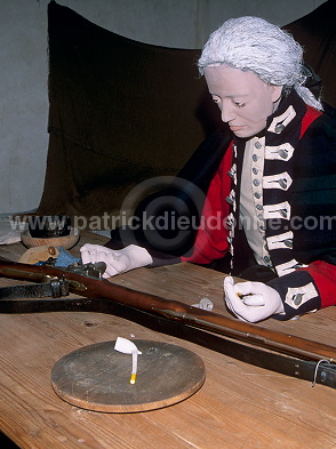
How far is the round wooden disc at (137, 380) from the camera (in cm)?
111.4
